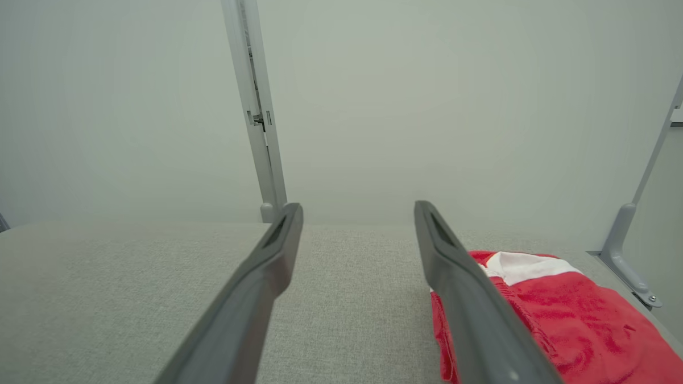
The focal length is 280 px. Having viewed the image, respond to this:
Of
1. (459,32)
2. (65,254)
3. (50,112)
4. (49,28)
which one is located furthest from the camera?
(50,112)

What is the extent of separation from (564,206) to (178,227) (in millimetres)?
909

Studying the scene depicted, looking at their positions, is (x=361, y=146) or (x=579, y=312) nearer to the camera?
(x=579, y=312)

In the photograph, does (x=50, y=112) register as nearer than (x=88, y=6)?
No

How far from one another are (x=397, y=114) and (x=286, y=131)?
283 mm

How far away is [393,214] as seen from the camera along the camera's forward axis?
79.2 cm

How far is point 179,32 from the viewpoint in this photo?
0.652 m

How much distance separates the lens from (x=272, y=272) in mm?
84

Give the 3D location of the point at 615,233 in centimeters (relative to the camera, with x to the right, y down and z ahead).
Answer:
(75.4, 11.5, 73.2)

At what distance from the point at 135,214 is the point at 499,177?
3.526ft

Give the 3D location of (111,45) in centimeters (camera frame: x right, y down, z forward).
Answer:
(-57.3, -36.6, 68.2)

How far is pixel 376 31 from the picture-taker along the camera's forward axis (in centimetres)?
60.3

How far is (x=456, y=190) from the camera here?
2.424ft

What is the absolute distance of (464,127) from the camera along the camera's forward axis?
0.668 metres

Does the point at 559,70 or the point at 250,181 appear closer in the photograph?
the point at 559,70

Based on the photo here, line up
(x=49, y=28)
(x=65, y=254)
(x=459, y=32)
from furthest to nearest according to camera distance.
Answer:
(x=49, y=28) > (x=459, y=32) > (x=65, y=254)

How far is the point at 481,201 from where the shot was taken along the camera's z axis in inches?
29.28

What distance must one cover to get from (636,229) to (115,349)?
1129mm

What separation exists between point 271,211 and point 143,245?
405 mm

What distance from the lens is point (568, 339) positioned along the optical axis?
7.73 inches

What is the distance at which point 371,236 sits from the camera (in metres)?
0.440

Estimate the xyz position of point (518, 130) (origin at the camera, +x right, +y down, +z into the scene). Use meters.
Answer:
(0.425, -0.147, 0.657)

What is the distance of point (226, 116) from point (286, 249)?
0.728 metres
